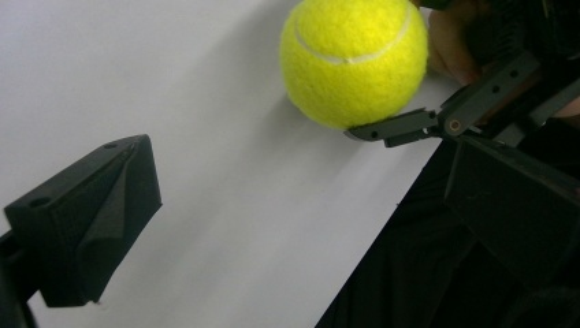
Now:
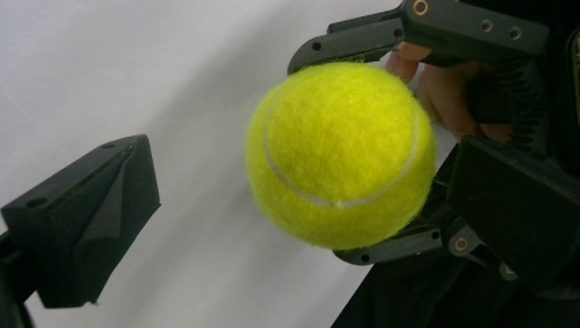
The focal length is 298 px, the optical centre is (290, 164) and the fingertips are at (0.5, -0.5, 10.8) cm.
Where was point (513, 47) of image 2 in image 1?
out of view
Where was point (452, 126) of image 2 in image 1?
[454, 68]
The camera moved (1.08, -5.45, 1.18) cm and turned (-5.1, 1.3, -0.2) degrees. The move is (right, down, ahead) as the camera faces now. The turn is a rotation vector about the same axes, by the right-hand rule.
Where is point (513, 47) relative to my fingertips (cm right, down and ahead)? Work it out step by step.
In image 1: out of view, so can't triangulate
Depth by eye ≈ 10.5 cm
Right of the camera ≈ 8.0 cm
Down from the camera ≈ -4.2 cm
Offset = (right, down, depth) − fingertips = (8.0, -4.2, 10.5) − (0.5, -0.5, 10.8) = (7.5, -3.7, -0.3) cm
Between the fingers? no
